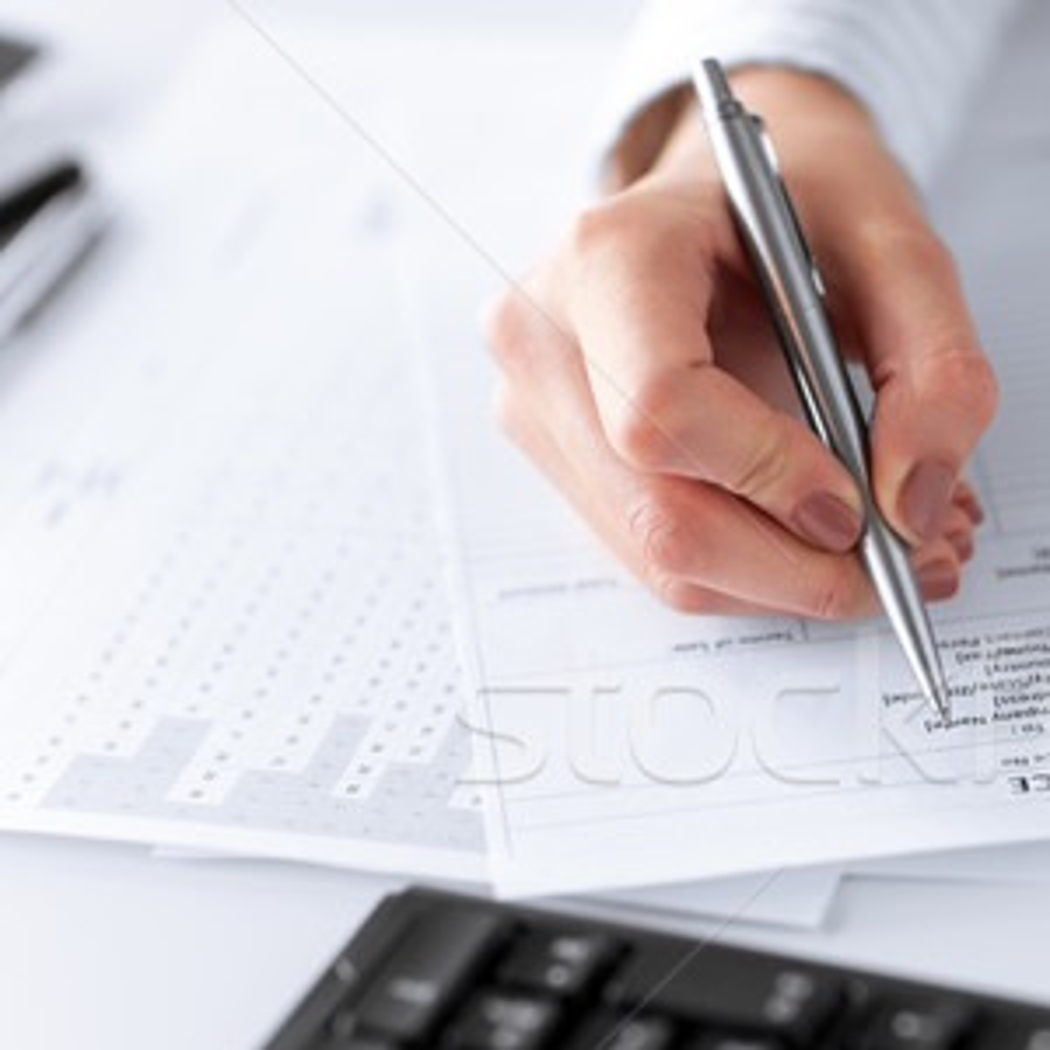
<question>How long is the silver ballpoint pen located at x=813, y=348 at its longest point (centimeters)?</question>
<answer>12.7 centimetres.</answer>
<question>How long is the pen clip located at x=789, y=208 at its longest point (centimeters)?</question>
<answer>3.7 centimetres.</answer>
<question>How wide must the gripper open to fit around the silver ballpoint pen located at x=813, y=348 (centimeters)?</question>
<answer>0.9 centimetres.</answer>
